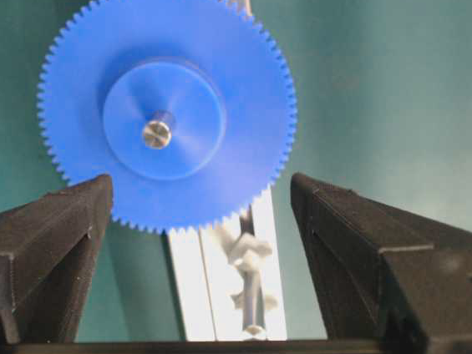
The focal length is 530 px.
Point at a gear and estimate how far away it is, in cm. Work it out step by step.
Location: (167, 95)
Endpoints: (68, 21), (263, 188)
Span in the image = √((263 − 68)² + (188 − 21)²) = 257 px
Real span ≈ 11.6 cm
Depth = focal length × real span ÷ span in the image = 530 × 11.6 ÷ 257 = 23.9 cm
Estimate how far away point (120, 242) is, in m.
0.322
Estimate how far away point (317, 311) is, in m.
0.339
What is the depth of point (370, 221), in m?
0.115
